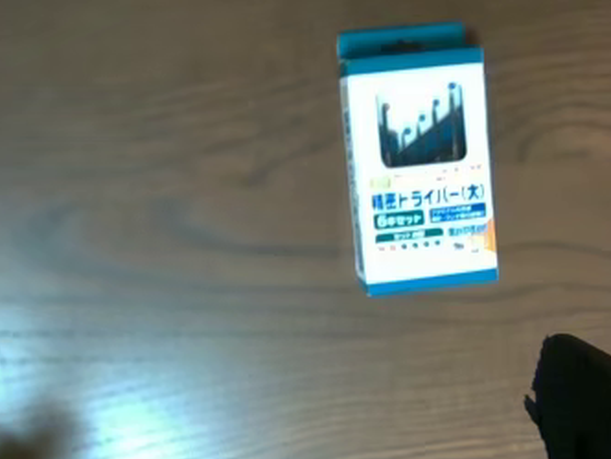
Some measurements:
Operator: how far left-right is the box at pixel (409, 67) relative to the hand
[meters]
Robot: right: 0.089m
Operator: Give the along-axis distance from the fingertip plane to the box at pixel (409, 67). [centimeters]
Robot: 24.9cm
